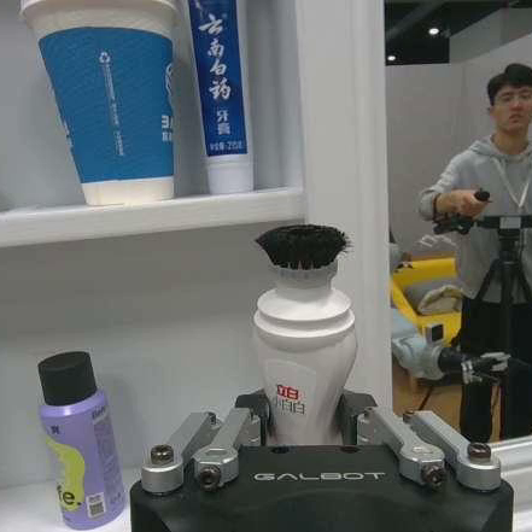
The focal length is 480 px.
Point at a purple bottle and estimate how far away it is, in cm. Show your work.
Position in the image: (79, 438)
Edges: (61, 352), (98, 526)
Apparent size = sqrt((98 - 61)^2 + (526 - 352)^2) = 178 px
Actual size: about 12.4 cm
Distance = focal length * actual size / apparent size = 480 * 12.4 / 178 = 33.4 cm
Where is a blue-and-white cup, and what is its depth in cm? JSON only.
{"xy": [115, 95], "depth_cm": 25.7}
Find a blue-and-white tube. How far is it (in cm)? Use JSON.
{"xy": [220, 91], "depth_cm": 29.3}
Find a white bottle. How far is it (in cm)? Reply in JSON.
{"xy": [304, 350], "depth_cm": 17.6}
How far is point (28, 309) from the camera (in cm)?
34.6
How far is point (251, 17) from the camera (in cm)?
31.2
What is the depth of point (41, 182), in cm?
32.1
